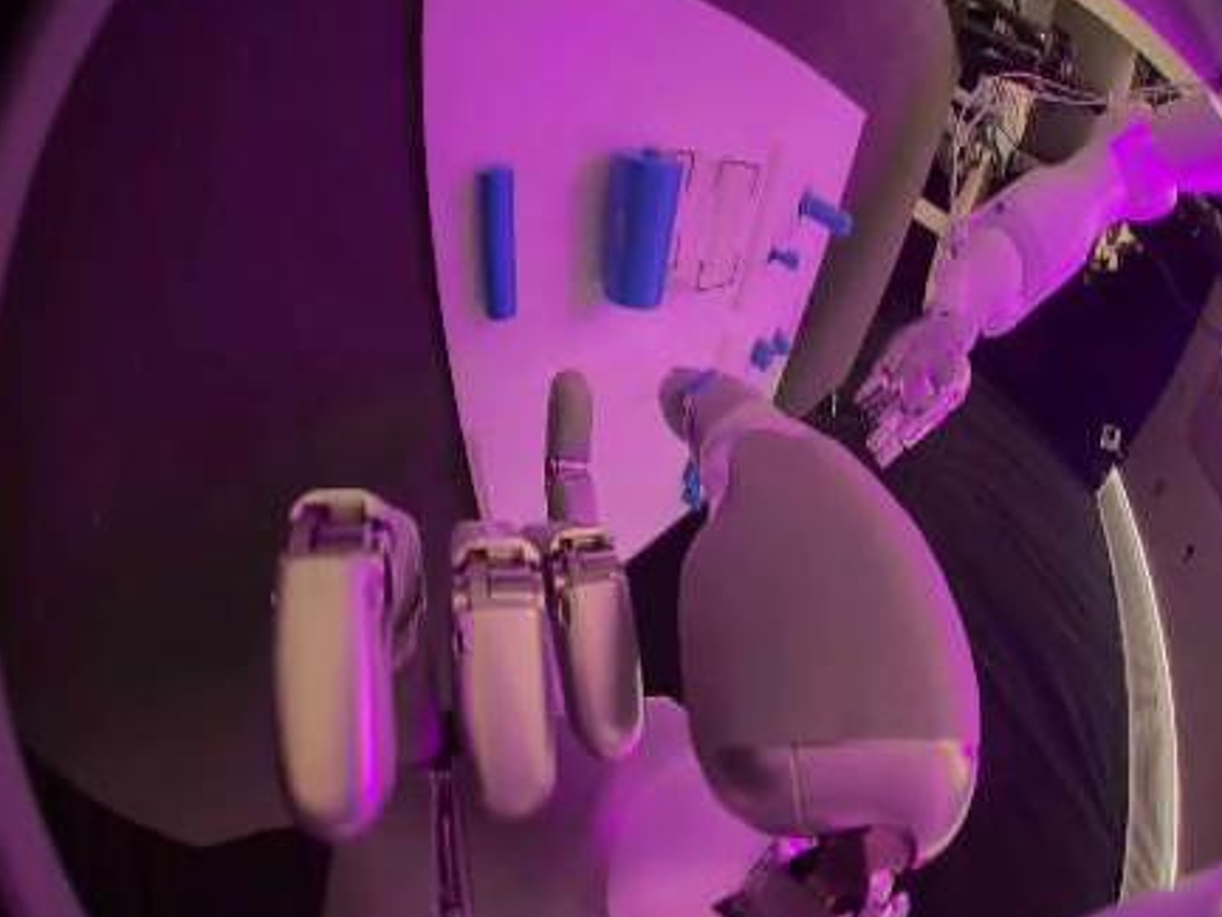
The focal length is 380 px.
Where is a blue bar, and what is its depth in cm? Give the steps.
Position in the image: (498, 181)
Opposite edges: (494, 167), (500, 319)
Size in pixels = sqrt((500 - 494)**2 + (319 - 167)**2) = 152 px
Actual size ~ 4.8 cm
Depth = focal length * actual size / size in pixels = 380 * 4.8 / 152 = 12.0 cm
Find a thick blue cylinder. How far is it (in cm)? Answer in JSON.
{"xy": [642, 190], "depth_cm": 14.6}
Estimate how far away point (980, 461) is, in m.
1.31
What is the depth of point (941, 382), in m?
0.33
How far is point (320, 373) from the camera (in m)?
0.11
